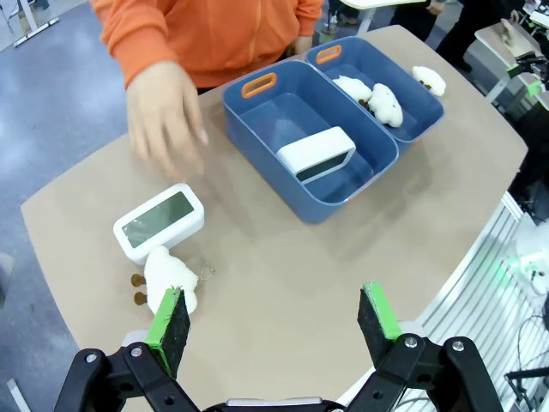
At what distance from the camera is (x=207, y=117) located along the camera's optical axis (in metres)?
0.584

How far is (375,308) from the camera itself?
0.116 m

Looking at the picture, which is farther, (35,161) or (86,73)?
(86,73)

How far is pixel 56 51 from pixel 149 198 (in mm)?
2381

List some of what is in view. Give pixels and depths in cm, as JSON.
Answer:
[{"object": "basket", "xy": [258, 112], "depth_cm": 59.5}, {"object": "loose clock", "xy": [159, 221], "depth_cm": 44.1}]

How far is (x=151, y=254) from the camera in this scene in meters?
0.415

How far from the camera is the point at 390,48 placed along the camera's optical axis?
0.794 meters

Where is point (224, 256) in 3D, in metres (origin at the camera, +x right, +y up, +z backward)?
(-0.078, -0.071, -0.479)

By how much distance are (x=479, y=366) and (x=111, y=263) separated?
0.495m

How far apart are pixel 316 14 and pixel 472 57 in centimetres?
273.7

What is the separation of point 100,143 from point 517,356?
2075 mm

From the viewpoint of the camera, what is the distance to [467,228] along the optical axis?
1.860 ft

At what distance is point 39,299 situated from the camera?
1151 mm

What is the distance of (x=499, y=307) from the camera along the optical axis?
0.668 meters

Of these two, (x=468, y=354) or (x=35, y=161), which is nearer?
(x=468, y=354)

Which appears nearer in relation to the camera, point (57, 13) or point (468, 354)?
point (468, 354)

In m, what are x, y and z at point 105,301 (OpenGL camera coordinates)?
(-0.262, -0.141, -0.421)

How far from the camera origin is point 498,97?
2.275 metres
